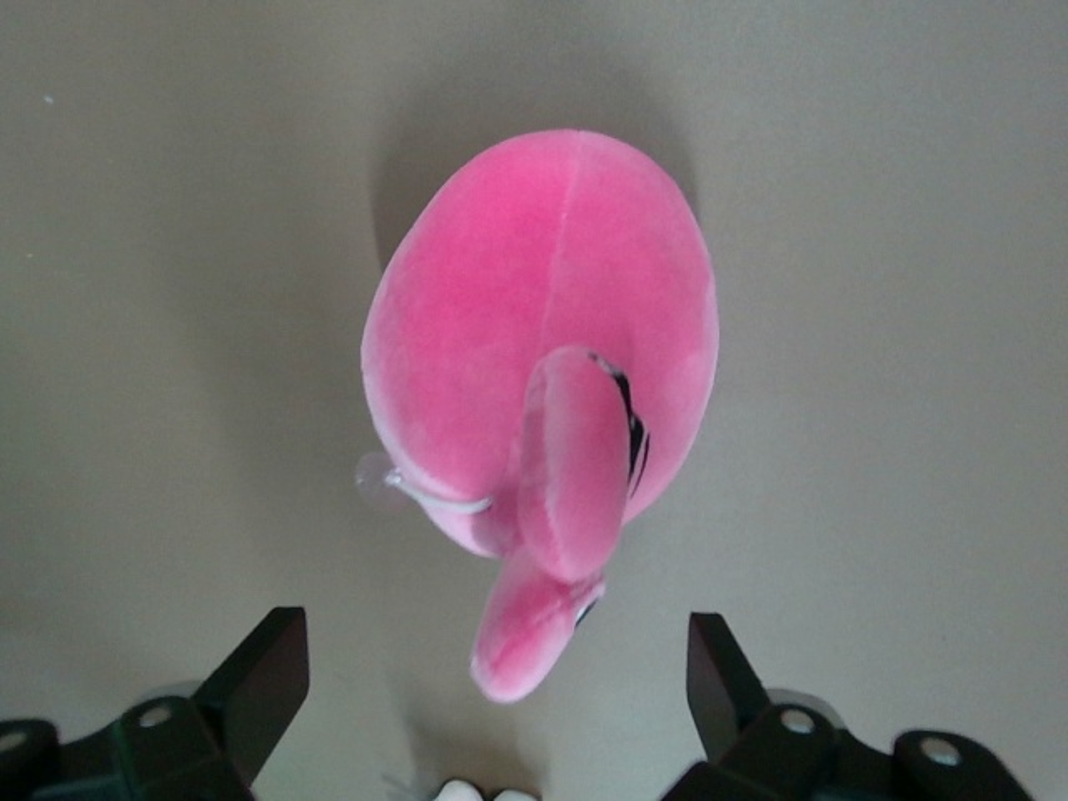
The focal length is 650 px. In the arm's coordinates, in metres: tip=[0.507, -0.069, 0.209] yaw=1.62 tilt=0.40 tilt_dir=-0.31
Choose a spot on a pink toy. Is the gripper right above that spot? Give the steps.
Pink toy: at (543, 332)
Going straight down, the gripper lands at: (521, 559)
Error right in the picture ≈ 0.003 m
Error up in the picture ≈ 0.060 m
Picture right, in the arm's axes = (cos(yaw), sin(yaw)) = (cos(1.62), sin(1.62)) = (-0.049, 0.999)
Picture up, in the arm's axes = (-sin(yaw), cos(yaw)) = (-0.999, -0.049)
Move = error right × picture right + error up × picture up = 0.003 × (-0.049, 0.999) + 0.060 × (-0.999, -0.049) = (-0.060, 0.000) m
Target = tip + move = (0.507, -0.069) + (-0.060, 0.000) = (0.447, -0.069) m
Length of the move = √((-0.060)² + 0.000²) = 0.060 m
Lined up (within 0.02 m)? 0.060 ≥ 0.02, so no
